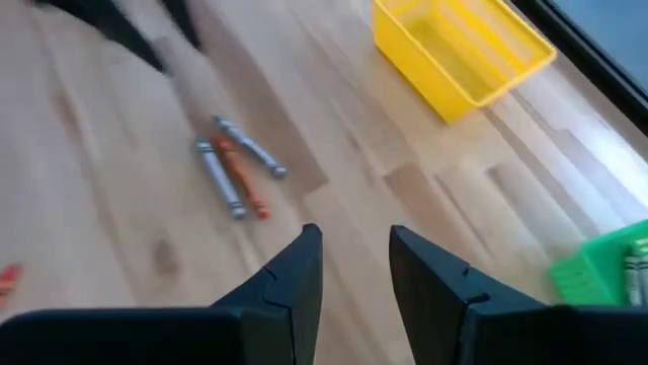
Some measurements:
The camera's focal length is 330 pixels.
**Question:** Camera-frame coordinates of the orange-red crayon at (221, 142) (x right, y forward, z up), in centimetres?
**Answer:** [-10.2, 30.7, 3.7]

